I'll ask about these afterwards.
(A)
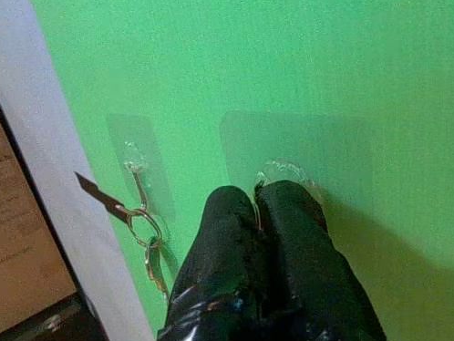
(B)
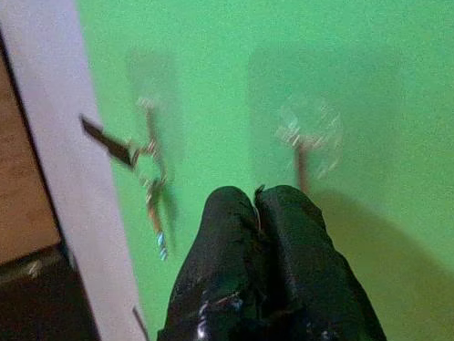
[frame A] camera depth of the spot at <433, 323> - 8.8 cm.
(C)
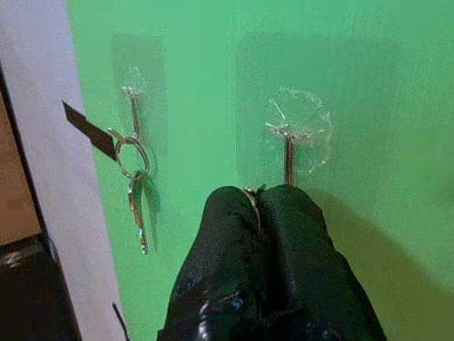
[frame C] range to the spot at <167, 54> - 15.2 cm.
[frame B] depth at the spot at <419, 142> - 8.7 cm.
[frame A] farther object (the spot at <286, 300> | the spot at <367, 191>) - The spot at <367, 191>.
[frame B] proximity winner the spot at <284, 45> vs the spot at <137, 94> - The spot at <284, 45>.
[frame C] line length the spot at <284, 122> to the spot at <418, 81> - 4.1 cm.
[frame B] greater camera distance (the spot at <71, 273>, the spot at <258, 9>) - The spot at <71, 273>.
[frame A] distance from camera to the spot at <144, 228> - 22.0 cm.
